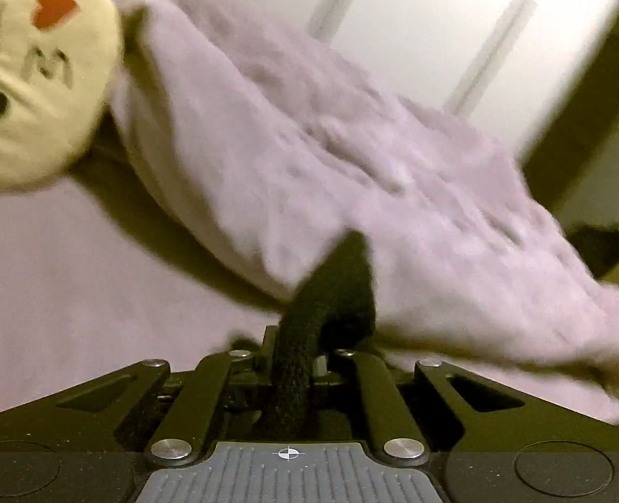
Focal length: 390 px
Of point (534, 105) and the round cream face cushion near (17, 70), the one sitting further away is point (534, 105).
Looking through the camera, point (208, 73) is about 38.4 cm away.
Between point (181, 84) and point (392, 134), the object deeper in the scene is point (392, 134).
The range from the camera to point (415, 1) is 154.5 cm.
The camera sees point (426, 85) at a depth of 179.3 cm.
Point (330, 187) sits 48.0 cm from the camera.
In the real scene, the round cream face cushion near (17, 70) and point (181, 84) are separated by 18.9 cm, point to point.
